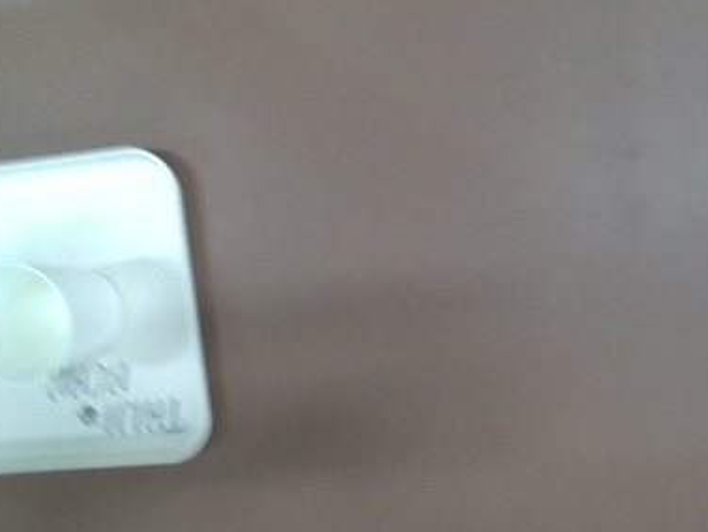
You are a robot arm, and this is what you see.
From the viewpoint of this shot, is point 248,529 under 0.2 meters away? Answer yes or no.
No

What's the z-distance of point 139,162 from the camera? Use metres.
0.518

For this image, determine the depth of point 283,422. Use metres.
0.512

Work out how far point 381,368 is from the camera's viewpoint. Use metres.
0.495

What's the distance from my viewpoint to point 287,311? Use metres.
0.507

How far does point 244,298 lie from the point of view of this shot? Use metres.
0.513

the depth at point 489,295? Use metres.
0.476

